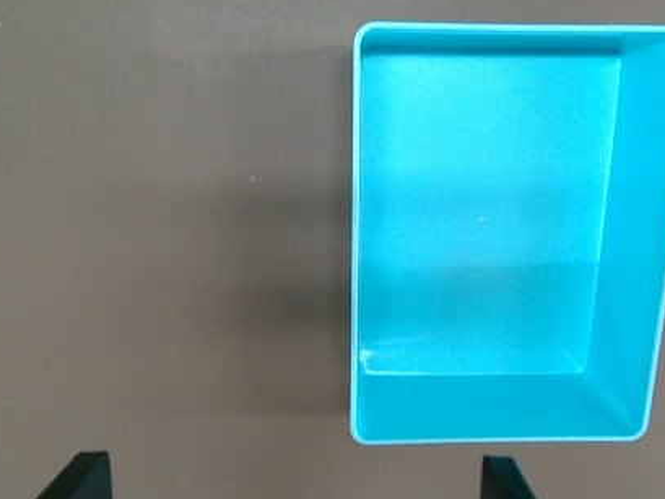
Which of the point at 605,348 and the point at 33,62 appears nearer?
the point at 33,62

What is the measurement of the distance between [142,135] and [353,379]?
0.270 metres

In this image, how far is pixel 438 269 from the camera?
569mm

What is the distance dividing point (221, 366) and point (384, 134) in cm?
26.1

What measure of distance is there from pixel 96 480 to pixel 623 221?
1.608 ft

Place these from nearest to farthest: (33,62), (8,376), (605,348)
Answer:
(33,62)
(605,348)
(8,376)

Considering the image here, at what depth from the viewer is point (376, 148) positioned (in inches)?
21.28

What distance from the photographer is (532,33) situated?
1.416 ft

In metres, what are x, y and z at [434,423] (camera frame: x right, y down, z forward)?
(0.085, 0.144, 0.520)

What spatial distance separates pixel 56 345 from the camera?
585 mm

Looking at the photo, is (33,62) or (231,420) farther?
(231,420)

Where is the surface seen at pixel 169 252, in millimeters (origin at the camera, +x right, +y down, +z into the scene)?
(-144, 3, 563)

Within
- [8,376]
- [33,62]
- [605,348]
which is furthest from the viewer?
[8,376]

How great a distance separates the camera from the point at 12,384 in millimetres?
594

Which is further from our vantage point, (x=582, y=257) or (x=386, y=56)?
(x=582, y=257)

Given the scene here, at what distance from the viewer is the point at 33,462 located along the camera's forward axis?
617mm

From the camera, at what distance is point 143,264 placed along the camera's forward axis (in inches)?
22.25

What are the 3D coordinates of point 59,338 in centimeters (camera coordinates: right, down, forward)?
(-25.2, 8.2, 58.3)

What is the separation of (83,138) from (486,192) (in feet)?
1.149

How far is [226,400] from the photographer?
0.601m

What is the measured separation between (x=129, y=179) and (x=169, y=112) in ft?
0.225

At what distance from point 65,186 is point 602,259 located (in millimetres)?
478

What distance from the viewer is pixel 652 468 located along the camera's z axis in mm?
626
